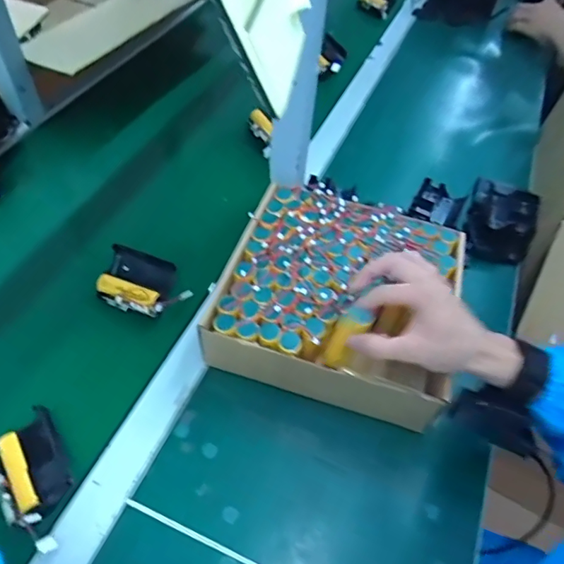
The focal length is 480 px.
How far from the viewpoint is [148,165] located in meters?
0.818

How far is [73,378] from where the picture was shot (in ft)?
3.208

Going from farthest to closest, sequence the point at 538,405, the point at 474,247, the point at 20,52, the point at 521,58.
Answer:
1. the point at 521,58
2. the point at 20,52
3. the point at 474,247
4. the point at 538,405

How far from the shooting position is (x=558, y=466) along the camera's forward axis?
1.384 ft

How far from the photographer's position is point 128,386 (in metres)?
1.015

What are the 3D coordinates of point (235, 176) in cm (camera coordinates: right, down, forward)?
(-7.7, -17.4, 79.5)

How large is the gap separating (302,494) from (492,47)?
40.13 inches

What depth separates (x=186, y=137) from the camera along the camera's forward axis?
0.764 m

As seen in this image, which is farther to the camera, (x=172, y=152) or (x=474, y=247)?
(x=172, y=152)

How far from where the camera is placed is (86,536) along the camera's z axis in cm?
40.8

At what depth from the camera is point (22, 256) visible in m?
0.892

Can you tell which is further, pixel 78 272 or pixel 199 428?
pixel 78 272

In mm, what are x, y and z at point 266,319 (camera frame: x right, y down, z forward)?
(-16, 37, 472)

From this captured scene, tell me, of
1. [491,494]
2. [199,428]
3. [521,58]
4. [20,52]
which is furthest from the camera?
[521,58]

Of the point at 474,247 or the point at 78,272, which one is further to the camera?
the point at 78,272

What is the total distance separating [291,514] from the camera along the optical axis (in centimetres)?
43.3

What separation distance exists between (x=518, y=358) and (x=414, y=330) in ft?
0.292

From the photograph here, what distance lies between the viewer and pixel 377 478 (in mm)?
461

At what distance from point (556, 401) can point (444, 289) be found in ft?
0.407

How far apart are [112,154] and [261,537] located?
641 millimetres

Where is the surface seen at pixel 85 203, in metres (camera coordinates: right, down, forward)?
(-0.354, -0.142, 0.870)

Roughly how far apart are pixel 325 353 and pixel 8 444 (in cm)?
30.4

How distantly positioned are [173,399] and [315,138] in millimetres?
841
